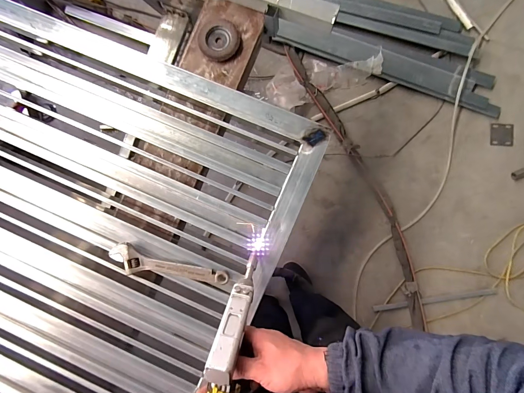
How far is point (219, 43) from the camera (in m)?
0.624
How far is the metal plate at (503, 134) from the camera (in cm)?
126.6
